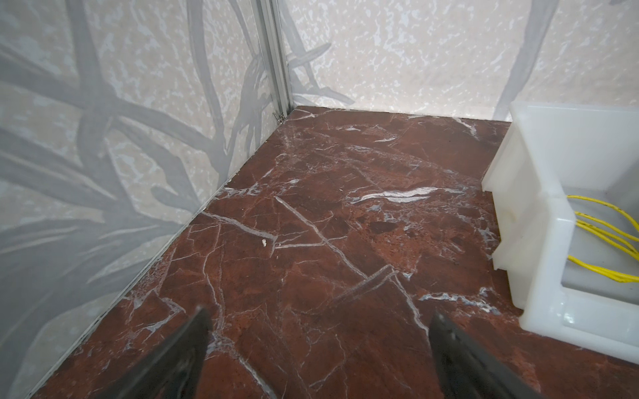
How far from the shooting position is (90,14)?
0.202 m

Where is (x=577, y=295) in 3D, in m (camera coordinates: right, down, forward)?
(0.147, 0.051, 0.127)

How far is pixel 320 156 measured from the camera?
32.3cm

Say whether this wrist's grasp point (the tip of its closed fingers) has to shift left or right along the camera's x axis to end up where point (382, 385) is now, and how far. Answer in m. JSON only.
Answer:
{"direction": "right", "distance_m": 0.042}

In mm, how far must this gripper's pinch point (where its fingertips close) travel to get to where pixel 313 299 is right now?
97

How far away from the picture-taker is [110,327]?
0.188 m

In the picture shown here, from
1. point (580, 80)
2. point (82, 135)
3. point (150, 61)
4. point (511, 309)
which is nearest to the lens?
point (511, 309)

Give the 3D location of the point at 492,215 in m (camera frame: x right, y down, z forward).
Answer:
(0.173, 0.015, 0.222)

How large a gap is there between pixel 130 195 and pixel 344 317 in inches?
10.47

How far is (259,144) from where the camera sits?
0.454 meters

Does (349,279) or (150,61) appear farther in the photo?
(150,61)

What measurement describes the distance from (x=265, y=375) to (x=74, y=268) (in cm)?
22.2

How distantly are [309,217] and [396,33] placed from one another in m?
0.310

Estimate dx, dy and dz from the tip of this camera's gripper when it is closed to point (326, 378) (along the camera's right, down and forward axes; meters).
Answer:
(0.007, 0.062, 0.056)

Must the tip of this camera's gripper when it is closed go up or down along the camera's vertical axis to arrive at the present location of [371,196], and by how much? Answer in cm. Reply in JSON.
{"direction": "up", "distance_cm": 5.3}

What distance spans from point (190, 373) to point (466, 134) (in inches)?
15.08

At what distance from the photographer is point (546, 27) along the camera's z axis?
0.289 metres

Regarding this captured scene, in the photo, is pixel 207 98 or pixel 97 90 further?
pixel 207 98

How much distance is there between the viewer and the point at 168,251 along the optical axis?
235mm

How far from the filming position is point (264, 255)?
0.221 metres

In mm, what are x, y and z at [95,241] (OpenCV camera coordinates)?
(-233, 42, 234)

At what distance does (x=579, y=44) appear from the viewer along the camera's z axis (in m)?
0.288

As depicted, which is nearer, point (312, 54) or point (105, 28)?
point (105, 28)

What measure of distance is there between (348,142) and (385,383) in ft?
0.900

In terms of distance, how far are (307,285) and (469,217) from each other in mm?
171

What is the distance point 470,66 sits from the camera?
1.123 feet

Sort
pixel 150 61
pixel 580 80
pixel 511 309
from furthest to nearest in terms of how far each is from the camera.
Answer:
pixel 580 80
pixel 150 61
pixel 511 309
